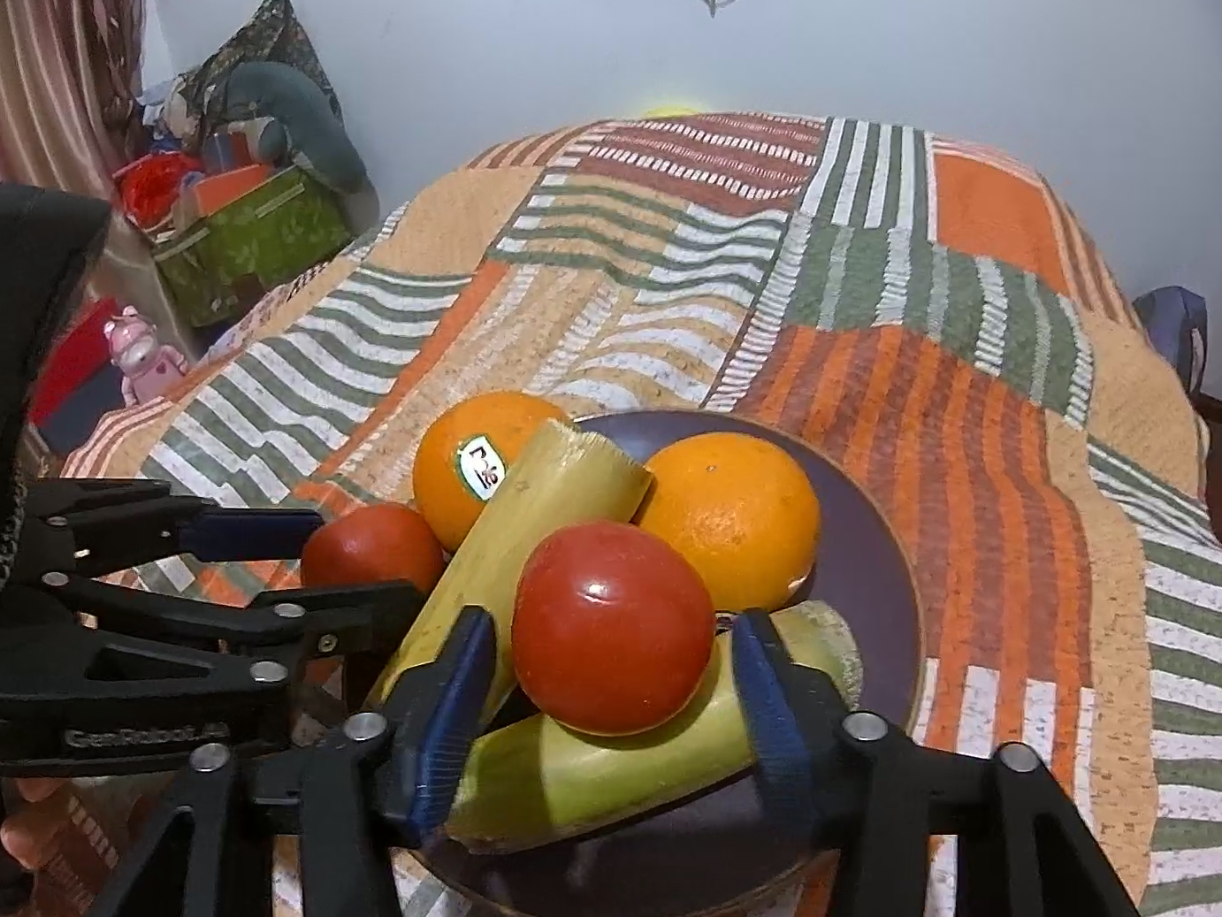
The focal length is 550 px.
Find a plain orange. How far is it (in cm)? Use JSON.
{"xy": [729, 515], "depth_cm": 14.9}
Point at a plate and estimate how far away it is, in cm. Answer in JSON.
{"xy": [879, 558], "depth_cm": 16.3}
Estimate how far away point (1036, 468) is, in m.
0.216
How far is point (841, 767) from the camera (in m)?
0.068
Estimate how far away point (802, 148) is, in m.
0.393
